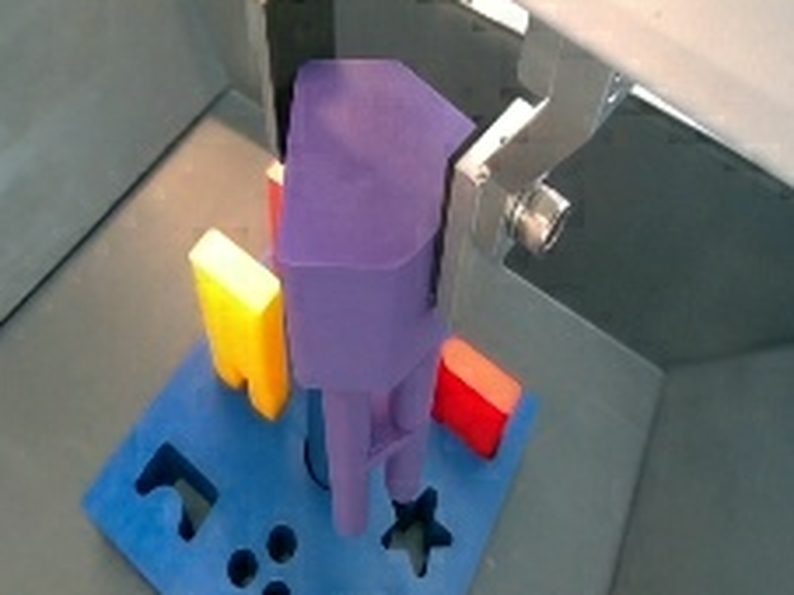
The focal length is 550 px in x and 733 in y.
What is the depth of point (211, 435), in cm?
37.7
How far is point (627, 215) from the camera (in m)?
0.44
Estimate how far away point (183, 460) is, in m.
0.37
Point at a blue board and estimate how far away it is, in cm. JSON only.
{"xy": [246, 551], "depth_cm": 34.7}
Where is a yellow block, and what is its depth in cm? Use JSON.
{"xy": [239, 299], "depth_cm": 30.7}
